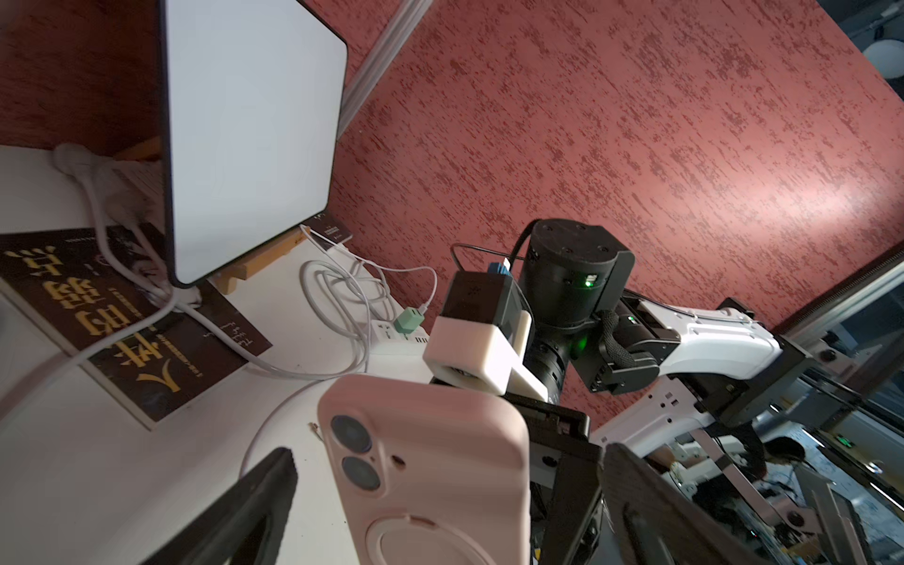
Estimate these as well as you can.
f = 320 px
How far is it from the fingertips to the book at pixel (142, 385)? 0.329 meters
what in-plane offset gets the end effector aligned with the pink silicone-cased phone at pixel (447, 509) in the wrist cam view Left: 0.001 meters, down: 0.025 meters
